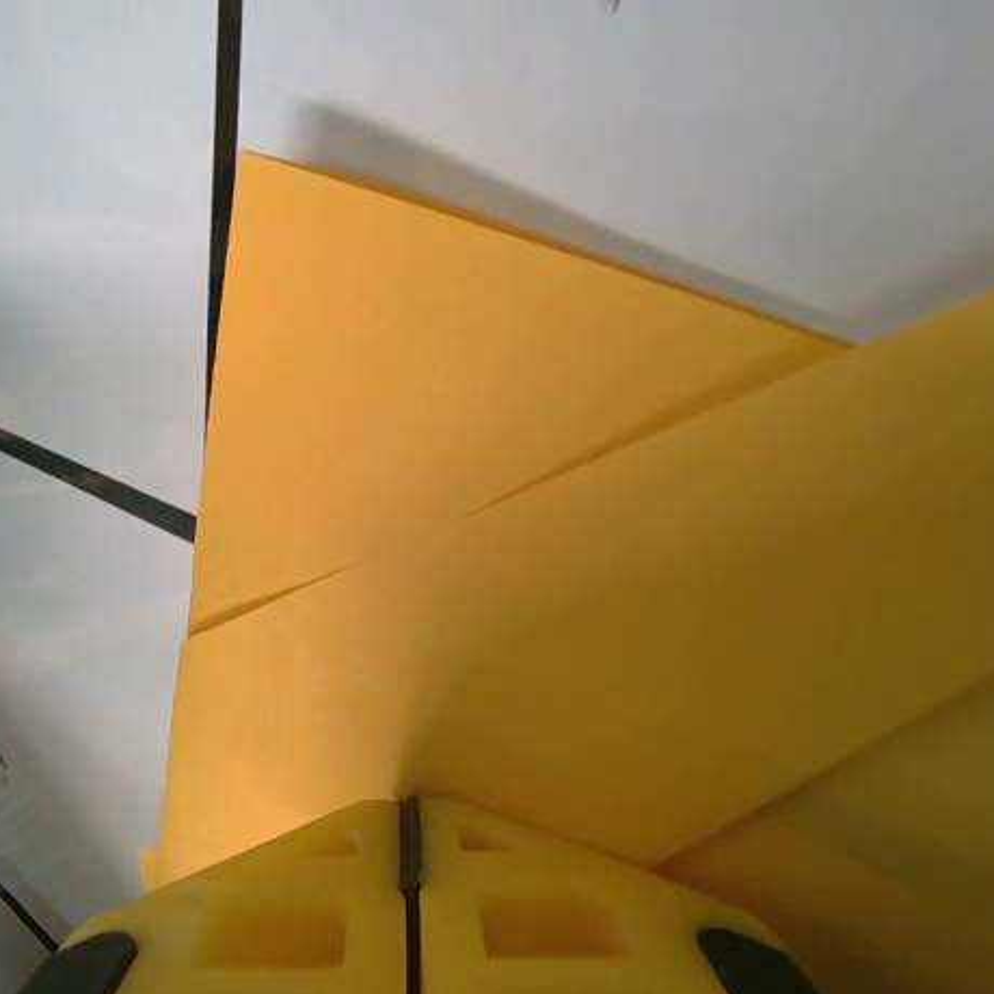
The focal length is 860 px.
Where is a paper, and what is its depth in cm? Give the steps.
Position in the image: (625, 653)
Opposite edges: (582, 468), (736, 820)
Apparent span = sqrt((736 - 582)^2 + (820 - 468)^2) = 384 px
Physical span: about 3.2 cm
Depth = focal length * physical span / apparent span = 860 * 3.2 / 384 = 7.2 cm
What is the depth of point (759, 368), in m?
0.061
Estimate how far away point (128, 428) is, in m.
0.116
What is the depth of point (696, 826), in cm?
7.2
